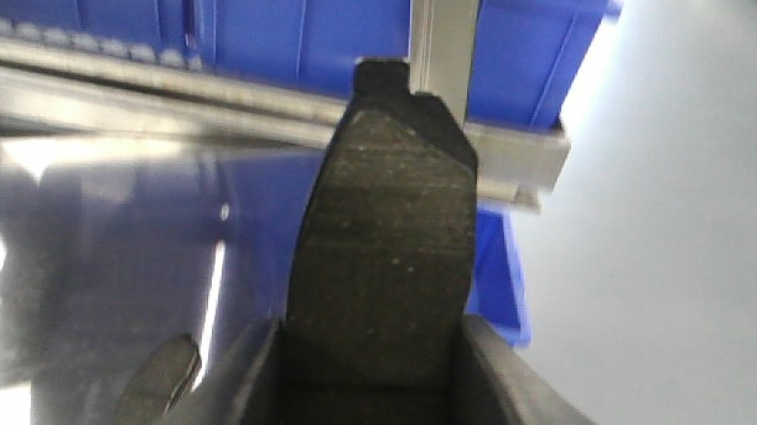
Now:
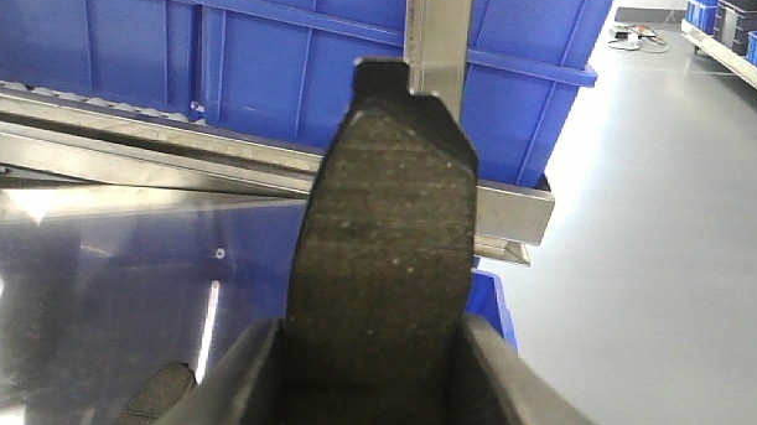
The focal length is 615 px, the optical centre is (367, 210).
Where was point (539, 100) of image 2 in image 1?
[557, 37]
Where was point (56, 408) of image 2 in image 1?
[61, 384]
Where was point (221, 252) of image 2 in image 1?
[224, 210]
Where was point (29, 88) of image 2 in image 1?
[14, 25]
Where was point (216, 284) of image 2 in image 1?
[220, 245]
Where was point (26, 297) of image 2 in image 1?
[25, 262]
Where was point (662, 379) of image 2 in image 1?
[668, 305]
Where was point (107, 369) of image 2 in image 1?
[110, 341]
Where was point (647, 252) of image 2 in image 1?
[659, 175]
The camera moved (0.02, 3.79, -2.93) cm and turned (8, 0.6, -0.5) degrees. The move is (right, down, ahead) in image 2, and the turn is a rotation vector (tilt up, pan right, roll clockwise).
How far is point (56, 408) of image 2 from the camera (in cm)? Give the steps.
Match in image 1: (61, 384)
Lens distortion: small
Without the rotation = (61, 384) rotated by (-8, -0.6, 0.5) degrees = (35, 480)
Parallax in y = 480 - 408 = 72 px
Pixels from centre = 480 - 210 = 270 px
Depth = (focal length · move down - pixels from centre · move ahead) / parallax = (615 · 3.79 - 270 · (-2.93)) / 72 = (2330.85 - (-791.1)) / 72 = 3121.95 / 72 = 43.4 cm
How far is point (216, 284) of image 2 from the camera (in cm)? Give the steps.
Match in image 1: (220, 245)
Lens distortion: small
Without the rotation = (220, 245) rotated by (-8, -0.6, 0.5) degrees = (210, 331)
Parallax in y = 331 - 284 = 47 px
Pixels from centre = 331 - 210 = 121 px
Depth = (focal length · move down - pixels from centre · move ahead) / parallax = (615 · 3.79 - 121 · (-2.93)) / 47 = (2330.85 - (-354.53)) / 47 = 2685.38 / 47 = 57.1 cm
